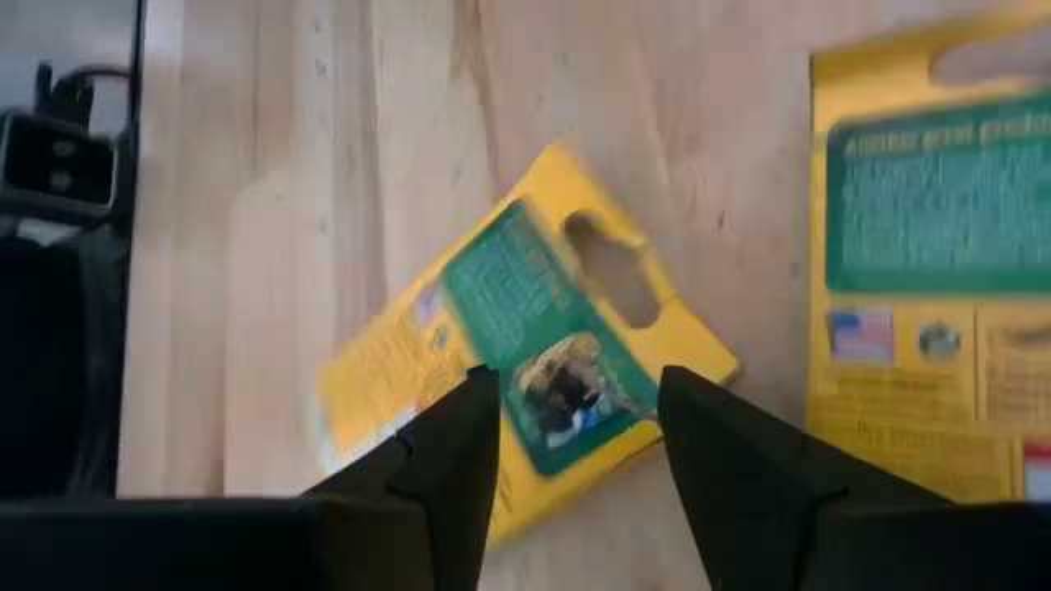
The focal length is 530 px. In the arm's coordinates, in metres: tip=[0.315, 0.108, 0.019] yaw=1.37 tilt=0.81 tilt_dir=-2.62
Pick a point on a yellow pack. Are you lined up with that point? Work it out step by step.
Yellow pack: at (526, 355)
Where the gripper would land if it went straight down: (600, 390)
Gap right in the picture ≈ -0.019 m
Gap up in the picture ≈ 0.009 m
Picture right, in the arm's axes = (cos(yaw), sin(yaw)) = (cos(1.37), sin(1.37)) = (0.199, 0.980)
Picture up, in the arm's axes = (-sin(yaw), cos(yaw)) = (-0.980, 0.199)
Move = gap right * picture right + gap up * picture up = -0.019 * (0.199, 0.980) + 0.009 * (-0.980, 0.199) = (-0.013, -0.017) m
Target = tip + move = (0.315, 0.108) + (-0.013, -0.017) = (0.302, 0.091) m
Distance to move = sqrt((-0.013)^2 + (-0.017)^2) = 0.021 m
Lined up (within 0.02 m)? 0.021 >= 0.02, so no
